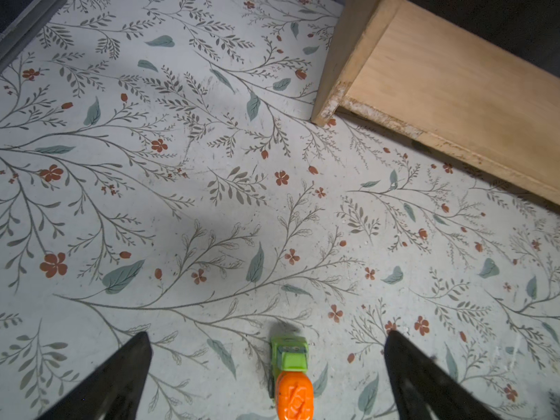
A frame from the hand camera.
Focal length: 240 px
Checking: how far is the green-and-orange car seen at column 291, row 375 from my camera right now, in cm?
16.8 cm
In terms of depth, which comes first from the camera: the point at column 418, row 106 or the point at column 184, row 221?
the point at column 184, row 221
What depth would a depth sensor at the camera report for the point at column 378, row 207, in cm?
27.7 cm
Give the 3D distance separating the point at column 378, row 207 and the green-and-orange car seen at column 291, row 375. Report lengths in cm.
18.8 cm
